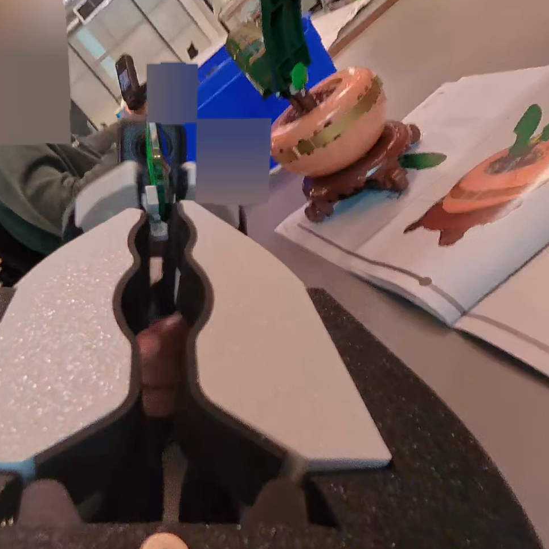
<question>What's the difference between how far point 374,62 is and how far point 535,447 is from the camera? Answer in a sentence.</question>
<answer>It's 42 centimetres farther away.</answer>
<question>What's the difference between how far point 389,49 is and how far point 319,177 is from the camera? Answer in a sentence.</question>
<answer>It's 25 centimetres farther away.</answer>
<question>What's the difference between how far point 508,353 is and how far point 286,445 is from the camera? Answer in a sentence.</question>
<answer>It's 12 centimetres farther away.</answer>
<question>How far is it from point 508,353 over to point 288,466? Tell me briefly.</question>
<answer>Around 14 centimetres.</answer>
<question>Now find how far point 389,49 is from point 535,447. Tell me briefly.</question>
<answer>Looks like 53 centimetres.</answer>
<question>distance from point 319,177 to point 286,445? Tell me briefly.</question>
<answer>Around 27 centimetres.</answer>
